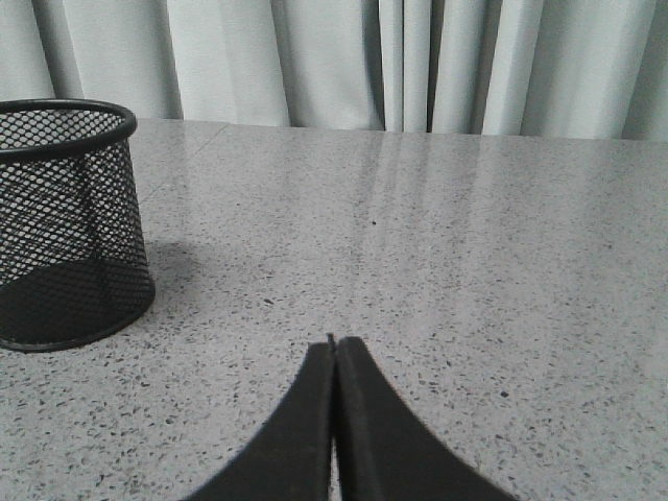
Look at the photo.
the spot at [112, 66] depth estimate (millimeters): 595
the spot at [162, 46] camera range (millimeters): 605
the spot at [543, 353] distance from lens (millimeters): 242
